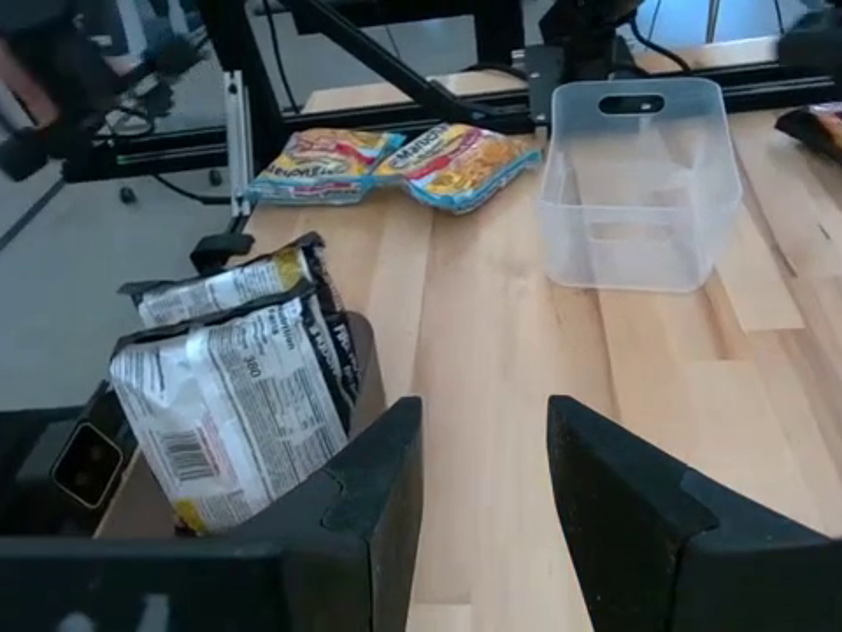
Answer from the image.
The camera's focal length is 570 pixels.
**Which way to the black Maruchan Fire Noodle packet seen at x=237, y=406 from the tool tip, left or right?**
Left, no doubt.

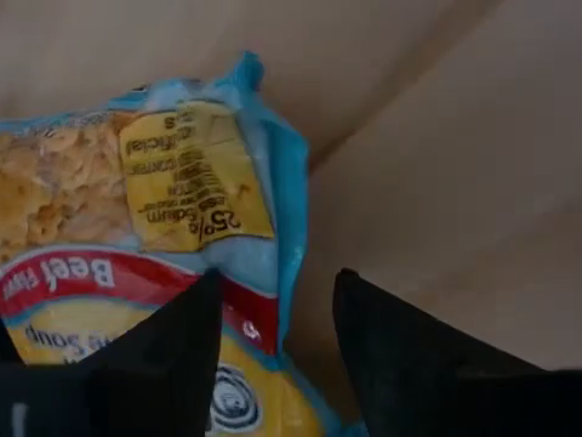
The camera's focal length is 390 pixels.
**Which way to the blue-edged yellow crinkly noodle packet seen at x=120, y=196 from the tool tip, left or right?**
Left, no doubt.

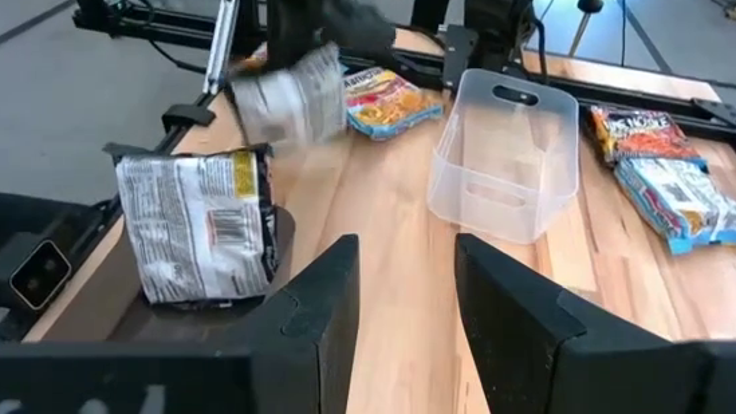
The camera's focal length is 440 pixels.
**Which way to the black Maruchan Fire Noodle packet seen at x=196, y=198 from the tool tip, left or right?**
Left, no doubt.

